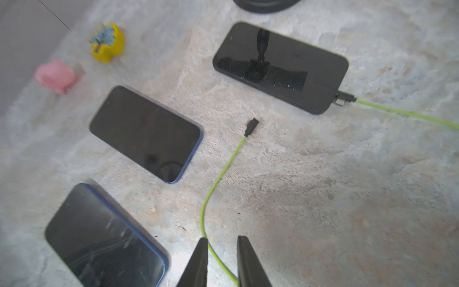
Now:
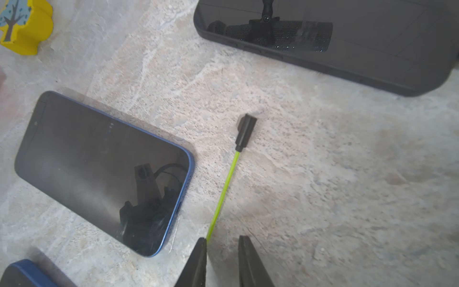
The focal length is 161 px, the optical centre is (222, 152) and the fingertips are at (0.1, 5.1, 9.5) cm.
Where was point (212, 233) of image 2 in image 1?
[208, 174]
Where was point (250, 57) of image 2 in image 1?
[240, 84]
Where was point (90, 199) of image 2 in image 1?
[137, 149]
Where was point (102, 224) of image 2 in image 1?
[143, 164]
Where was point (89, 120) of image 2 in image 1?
[143, 105]
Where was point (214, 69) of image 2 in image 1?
[220, 88]
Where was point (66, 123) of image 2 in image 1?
[128, 105]
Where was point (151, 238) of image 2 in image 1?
[173, 172]
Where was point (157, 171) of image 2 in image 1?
[181, 138]
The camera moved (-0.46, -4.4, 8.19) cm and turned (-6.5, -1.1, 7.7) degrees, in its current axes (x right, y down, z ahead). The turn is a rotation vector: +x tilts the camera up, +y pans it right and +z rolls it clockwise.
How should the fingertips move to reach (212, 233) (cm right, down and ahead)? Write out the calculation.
In image 1: (208, 174)
Lens distortion: small
With the camera's turn undone = (208, 174) rotated by (6.5, 1.1, -7.7) degrees = (213, 157)
Parallax in y = 157 - 233 = -76 px
Pixels from centre = 157 - 152 = 5 px
Depth = (focal length * move down - pixels from centre * move ahead) / parallax = (161 * (-4.4) - 5 * 8.19) / (-76) = (-708.4 - 40.95) / (-76) = -749.35 / (-76) = 9.9 cm
Right of the camera: about -0.6 cm
Down from the camera: about 4.6 cm
From the fingertips = (right, down, depth) - fingertips = (-0.6, 4.6, 9.9) - (0.1, 5.1, 9.5) = (-0.7, -0.5, 0.4) cm
Would the fingertips close on that exact spot? maybe
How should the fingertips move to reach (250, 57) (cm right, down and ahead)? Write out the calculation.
In image 1: (240, 84)
Lens distortion: small, but non-square pixels can throw off triangulation
Depth by eye: about 11.2 cm
Right of the camera: about 2.0 cm
Down from the camera: about -6.2 cm
From the fingertips = (right, down, depth) - fingertips = (2.0, -6.2, 11.2) - (0.1, 5.1, 9.5) = (1.9, -11.3, 1.7) cm
Would the fingertips close on that exact spot? no
